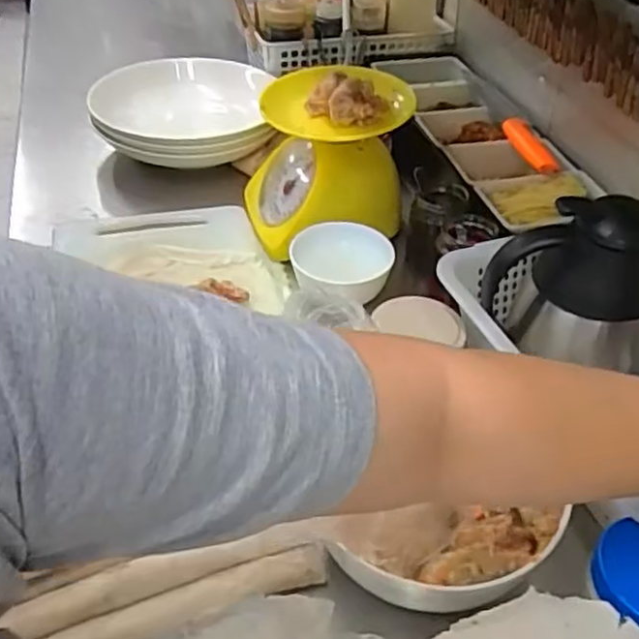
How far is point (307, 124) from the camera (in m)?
0.73
